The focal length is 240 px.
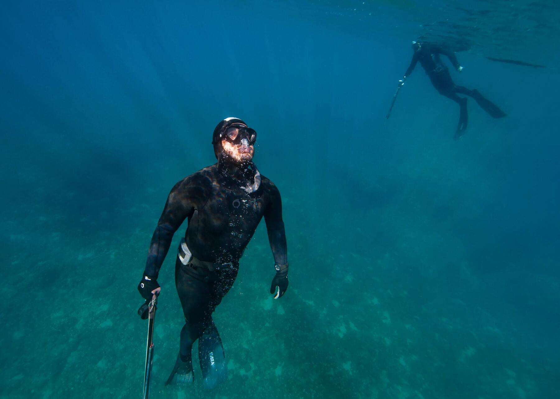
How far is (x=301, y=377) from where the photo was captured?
661cm

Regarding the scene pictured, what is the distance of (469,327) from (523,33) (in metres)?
19.6

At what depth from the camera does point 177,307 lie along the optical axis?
25.7ft

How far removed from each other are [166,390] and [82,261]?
6.20 meters

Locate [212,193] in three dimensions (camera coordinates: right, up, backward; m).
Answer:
(-0.66, 0.06, -2.33)

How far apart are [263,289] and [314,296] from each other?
204 centimetres

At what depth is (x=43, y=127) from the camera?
22.8 metres

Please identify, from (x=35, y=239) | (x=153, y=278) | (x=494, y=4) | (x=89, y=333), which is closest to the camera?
(x=153, y=278)

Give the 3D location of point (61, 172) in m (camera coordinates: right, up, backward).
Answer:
(-13.82, 1.73, -15.14)

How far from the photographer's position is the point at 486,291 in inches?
550

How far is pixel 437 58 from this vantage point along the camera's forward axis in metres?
14.1

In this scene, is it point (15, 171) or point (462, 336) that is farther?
point (15, 171)

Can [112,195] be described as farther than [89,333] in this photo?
Yes

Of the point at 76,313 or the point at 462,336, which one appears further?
the point at 462,336

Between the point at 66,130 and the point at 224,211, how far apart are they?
2817 cm

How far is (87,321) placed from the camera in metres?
7.19

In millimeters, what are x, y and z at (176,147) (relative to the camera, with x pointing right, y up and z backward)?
(-8686, 4389, -20078)

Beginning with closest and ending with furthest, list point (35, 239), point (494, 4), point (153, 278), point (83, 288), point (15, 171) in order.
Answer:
1. point (153, 278)
2. point (83, 288)
3. point (35, 239)
4. point (494, 4)
5. point (15, 171)

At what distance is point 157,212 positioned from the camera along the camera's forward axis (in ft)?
40.6

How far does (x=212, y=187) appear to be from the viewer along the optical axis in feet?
7.68

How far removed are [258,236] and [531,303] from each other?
56.8ft

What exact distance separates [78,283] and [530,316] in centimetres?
2226

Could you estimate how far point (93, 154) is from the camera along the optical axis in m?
17.5
